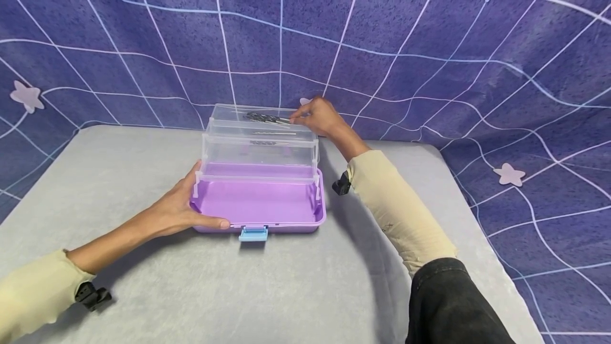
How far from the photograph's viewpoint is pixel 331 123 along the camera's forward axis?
443mm

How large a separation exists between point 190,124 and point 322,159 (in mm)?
377

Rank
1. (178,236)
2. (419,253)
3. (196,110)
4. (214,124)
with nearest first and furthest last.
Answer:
(419,253)
(178,236)
(214,124)
(196,110)

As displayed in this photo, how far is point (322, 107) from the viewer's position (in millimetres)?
461

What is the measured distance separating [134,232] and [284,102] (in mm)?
410

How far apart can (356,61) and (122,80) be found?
0.48 m

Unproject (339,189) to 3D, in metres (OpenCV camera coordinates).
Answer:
(0.054, 0.037, 0.434)

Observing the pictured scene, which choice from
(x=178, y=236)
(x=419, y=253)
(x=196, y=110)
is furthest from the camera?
(x=196, y=110)

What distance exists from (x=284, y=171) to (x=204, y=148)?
0.576ft

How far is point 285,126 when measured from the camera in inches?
20.83

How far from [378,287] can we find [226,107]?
54.3 centimetres

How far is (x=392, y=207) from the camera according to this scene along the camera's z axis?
343mm

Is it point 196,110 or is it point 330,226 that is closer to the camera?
point 330,226

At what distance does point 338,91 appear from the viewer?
1.687ft

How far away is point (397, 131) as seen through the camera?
2.174 ft

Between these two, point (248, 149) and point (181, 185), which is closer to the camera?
point (181, 185)

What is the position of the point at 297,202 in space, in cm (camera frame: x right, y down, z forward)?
(-3.2, 7.9, 52.7)

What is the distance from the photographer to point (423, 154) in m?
0.70

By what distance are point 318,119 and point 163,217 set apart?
33.5 centimetres

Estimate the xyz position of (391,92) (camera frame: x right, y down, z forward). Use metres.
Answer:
(0.170, -0.187, 0.481)

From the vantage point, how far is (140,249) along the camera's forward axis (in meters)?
0.43

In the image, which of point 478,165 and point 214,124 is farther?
point 478,165

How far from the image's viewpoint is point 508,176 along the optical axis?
0.52m
